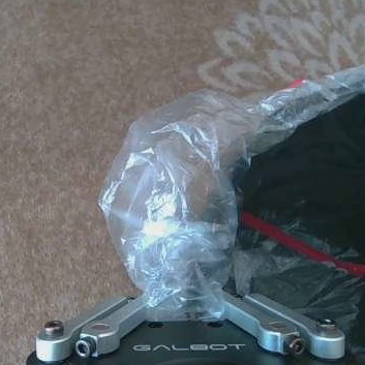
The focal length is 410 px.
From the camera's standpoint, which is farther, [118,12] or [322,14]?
[322,14]

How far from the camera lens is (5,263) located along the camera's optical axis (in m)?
0.38

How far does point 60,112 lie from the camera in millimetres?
444

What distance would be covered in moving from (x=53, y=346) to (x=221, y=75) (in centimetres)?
43.3

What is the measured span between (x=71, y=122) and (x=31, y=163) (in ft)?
0.21

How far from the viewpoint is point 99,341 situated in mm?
133

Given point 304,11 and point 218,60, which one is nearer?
point 218,60

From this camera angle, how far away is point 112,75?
1.551 ft

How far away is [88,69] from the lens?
1.534 feet

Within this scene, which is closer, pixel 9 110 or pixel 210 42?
pixel 9 110

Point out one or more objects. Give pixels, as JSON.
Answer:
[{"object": "liner", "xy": [175, 213]}]

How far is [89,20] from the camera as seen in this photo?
48.7cm

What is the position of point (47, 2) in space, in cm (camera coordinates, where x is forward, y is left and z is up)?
(48.0, 16.2, 21.5)

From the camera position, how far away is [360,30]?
58.8 cm

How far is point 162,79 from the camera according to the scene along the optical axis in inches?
19.20

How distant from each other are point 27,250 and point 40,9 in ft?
0.94

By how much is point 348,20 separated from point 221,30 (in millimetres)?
191

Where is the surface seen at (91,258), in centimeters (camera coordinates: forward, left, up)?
(40.6, 9.2, -7.7)
